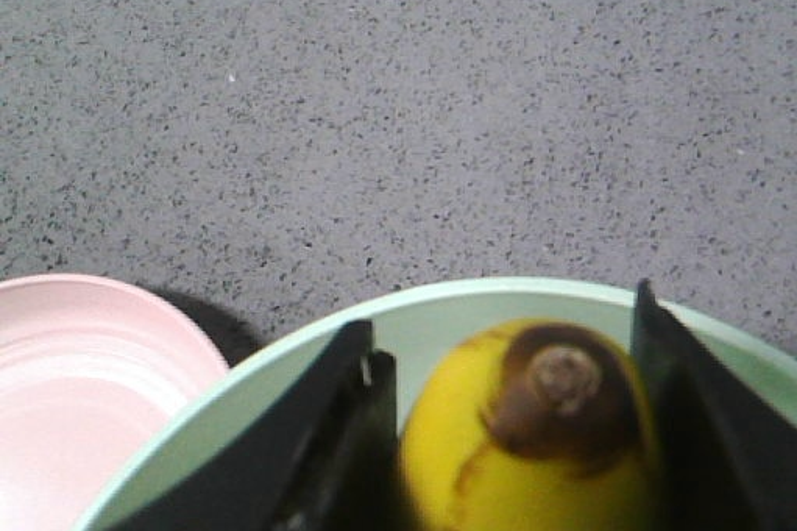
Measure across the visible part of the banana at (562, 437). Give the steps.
Real span ≈ 2.7 cm
Endpoints: (401, 437), (654, 437)
Apparent span = 654 − 401 = 253 px
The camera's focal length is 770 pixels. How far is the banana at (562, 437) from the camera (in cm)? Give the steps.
Distance = focal length × real span ÷ apparent span = 770 × 2.7 ÷ 253 = 8.2 cm
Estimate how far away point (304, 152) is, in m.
0.318
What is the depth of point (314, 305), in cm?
28.0
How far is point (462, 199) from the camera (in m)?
0.293
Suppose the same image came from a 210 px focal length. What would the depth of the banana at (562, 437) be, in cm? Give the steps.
Distance = focal length × real span ÷ apparent span = 210 × 2.7 ÷ 253 = 2.2 cm
